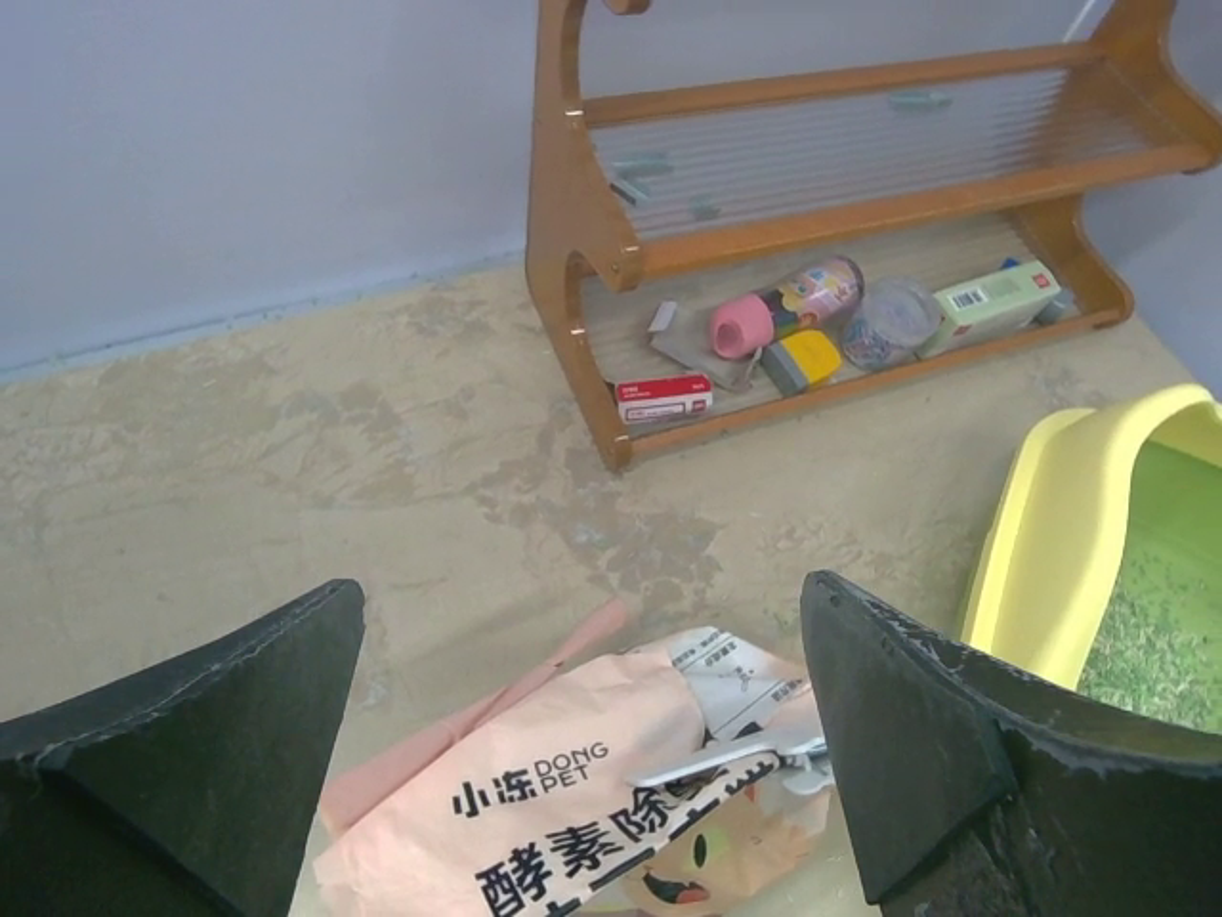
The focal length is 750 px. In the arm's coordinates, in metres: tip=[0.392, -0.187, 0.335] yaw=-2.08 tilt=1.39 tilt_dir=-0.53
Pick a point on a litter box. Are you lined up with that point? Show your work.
Litter box: at (1110, 514)
Spot straight below the gripper: (534, 760)
Gap right in the picture ≈ 0.291 m
Gap up in the picture ≈ 0.125 m
Picture right, in the arm's axes = (cos(yaw), sin(yaw)) = (cos(-2.08), sin(-2.08)) = (-0.487, -0.873)
Picture up, in the arm's axes = (-sin(yaw), cos(yaw)) = (0.873, -0.487)
Move = gap right × picture right + gap up × picture up = 0.291 × (-0.487, -0.873) + 0.125 × (0.873, -0.487) = (-0.033, -0.315) m
New position = tip + move = (0.392, -0.187) + (-0.033, -0.315) = (0.359, -0.502) m
Length of the move = √((-0.033)² + (-0.315)²) = 0.317 m
Lined up (within 0.02 m)? 0.317 ≥ 0.02, so no
